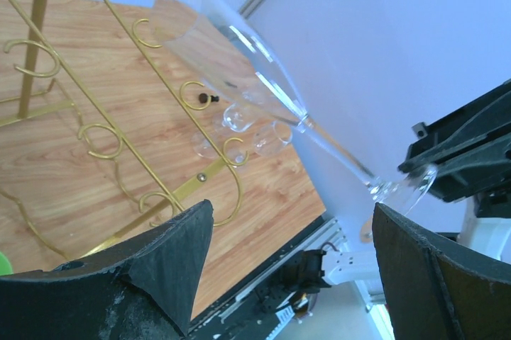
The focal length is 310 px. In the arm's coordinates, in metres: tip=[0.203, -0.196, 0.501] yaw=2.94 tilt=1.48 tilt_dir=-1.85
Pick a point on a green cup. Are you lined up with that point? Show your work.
Green cup: pixel (3, 267)
Where the gripper would land if lowered vertically: (66, 311)
Error right in the image ≈ -0.092 m
Error up in the image ≈ 0.017 m
Image right, in the arm's axes = (cos(yaw), sin(yaw)) = (cos(2.94), sin(2.94)) = (-0.980, 0.200)
Image up, in the arm's axes = (-sin(yaw), cos(yaw)) = (-0.200, -0.980)
Move = error right × image right + error up × image up = -0.092 × (-0.980, 0.200) + 0.017 × (-0.200, -0.980) = (0.087, -0.035) m
Target = tip + move = (0.203, -0.196) + (0.087, -0.035) = (0.290, -0.231) m
Distance to move = √(0.087² + (-0.035)²) = 0.094 m
Lined up (within 0.02 m)? 0.094 ≥ 0.02, so no
